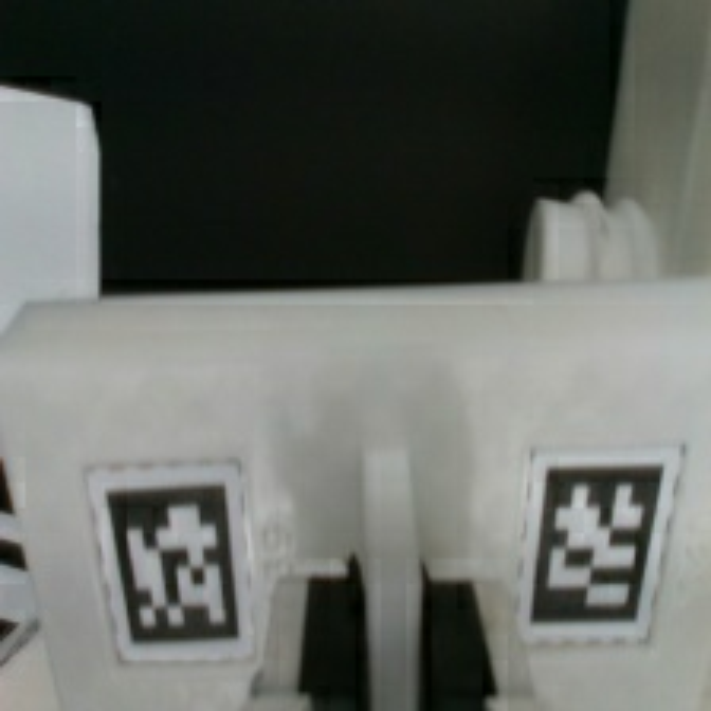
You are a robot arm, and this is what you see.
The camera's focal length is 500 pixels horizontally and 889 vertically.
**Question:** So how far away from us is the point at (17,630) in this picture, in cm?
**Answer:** 18.3 centimeters.

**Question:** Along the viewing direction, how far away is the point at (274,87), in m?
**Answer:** 0.155 meters.

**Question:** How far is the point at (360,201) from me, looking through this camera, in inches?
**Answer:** 6.2 inches.

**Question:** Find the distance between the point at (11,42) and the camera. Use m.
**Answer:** 0.163 meters.

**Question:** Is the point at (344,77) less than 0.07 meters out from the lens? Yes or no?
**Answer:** No.

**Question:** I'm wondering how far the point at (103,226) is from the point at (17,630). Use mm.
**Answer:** 91 millimeters.

